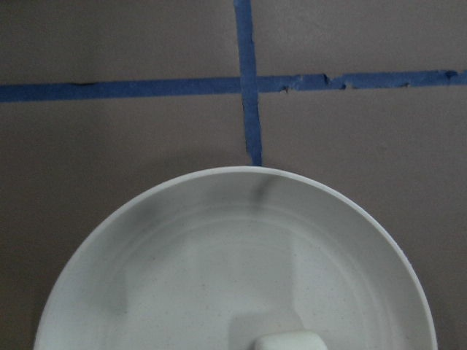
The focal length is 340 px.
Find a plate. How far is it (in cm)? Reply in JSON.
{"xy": [221, 258], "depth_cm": 19.2}
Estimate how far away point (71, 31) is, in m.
0.20
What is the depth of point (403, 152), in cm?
20.9
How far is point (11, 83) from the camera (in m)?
0.19
